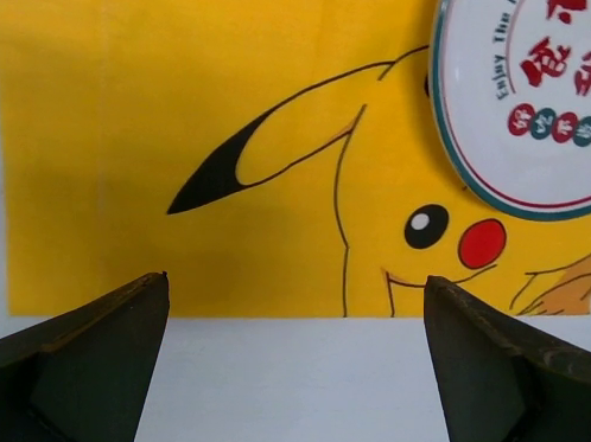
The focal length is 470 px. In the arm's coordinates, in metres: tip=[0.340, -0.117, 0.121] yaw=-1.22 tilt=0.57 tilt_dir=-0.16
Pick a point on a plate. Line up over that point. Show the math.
Plate: pixel (565, 45)
Spot straight below the gripper: (241, 191)
Gap right in the image ≈ 0.181 m
Gap up in the image ≈ 0.069 m
Image right, in the arm's axes = (cos(yaw), sin(yaw)) = (cos(-1.22), sin(-1.22)) = (0.344, -0.939)
Image up, in the arm's axes = (-sin(yaw), cos(yaw)) = (0.939, 0.344)
Move = gap right × image right + gap up × image up = 0.181 × (0.344, -0.939) + 0.069 × (0.939, 0.344) = (0.127, -0.146) m
Goal = tip + move = (0.340, -0.117) + (0.127, -0.146) = (0.467, -0.263) m
Length of the move = √(0.127² + (-0.146)²) = 0.194 m
Lined up before moving (within 0.02 m)? 0.194 ≥ 0.02, so no
